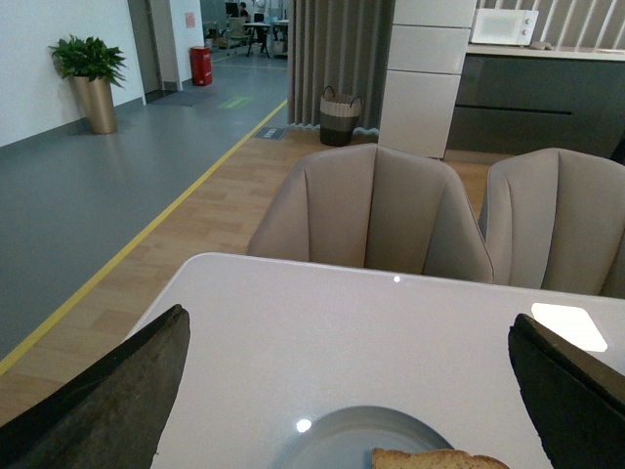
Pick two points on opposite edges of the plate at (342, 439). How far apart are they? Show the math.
True size ≈ 15.4 cm
Edges: (299, 437), (442, 437)
Size in pixels = 442 − 299 = 143 px
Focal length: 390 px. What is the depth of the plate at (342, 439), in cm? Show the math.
Depth = focal length × true size / size in pixels = 390 × 15.4 / 143 = 42.0 cm
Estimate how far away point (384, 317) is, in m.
0.627
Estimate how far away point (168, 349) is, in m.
0.086
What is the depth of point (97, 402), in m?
0.065
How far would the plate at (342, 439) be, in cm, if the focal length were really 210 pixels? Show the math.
Depth = focal length × true size / size in pixels = 210 × 15.4 / 143 = 22.6 cm
